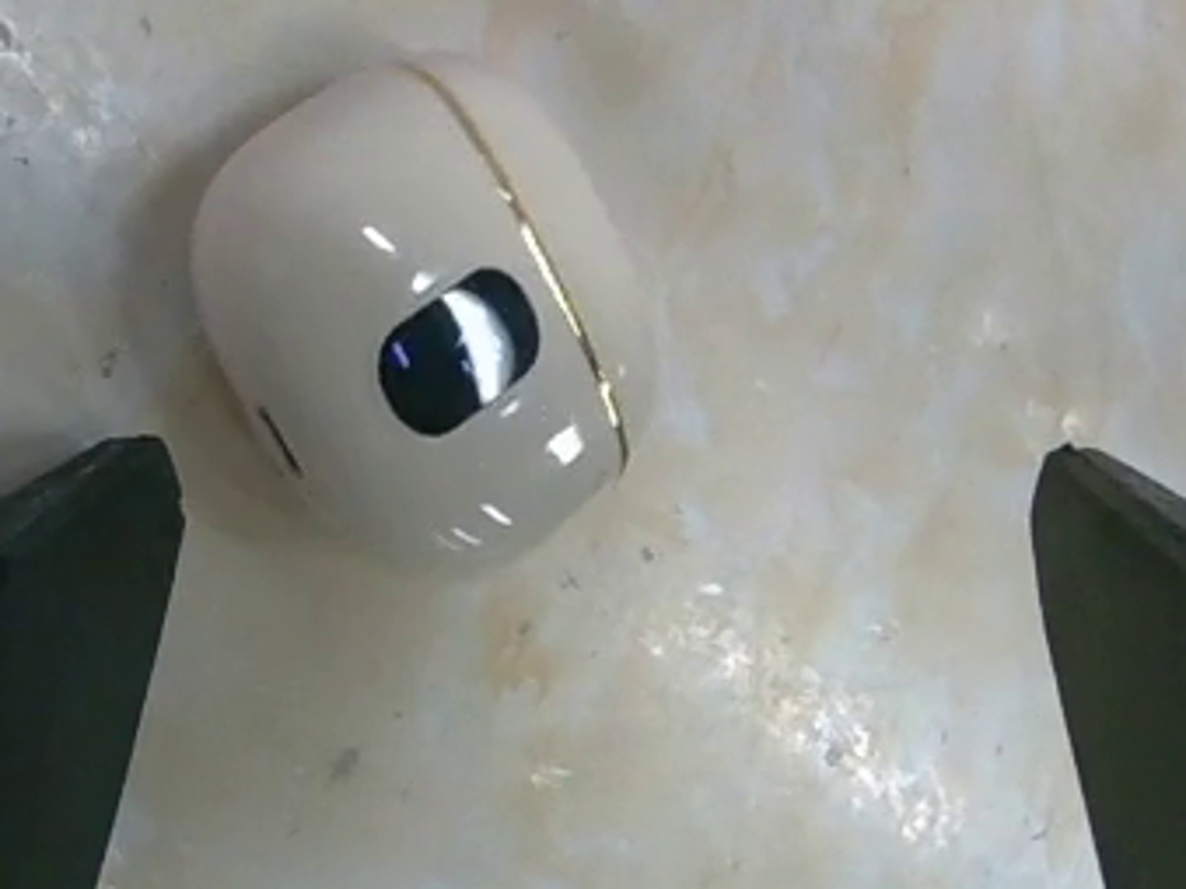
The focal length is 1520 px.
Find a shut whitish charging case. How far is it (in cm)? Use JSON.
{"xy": [418, 313], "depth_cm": 14.2}
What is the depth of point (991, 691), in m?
0.244
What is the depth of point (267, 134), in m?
0.149
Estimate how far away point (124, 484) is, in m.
0.137
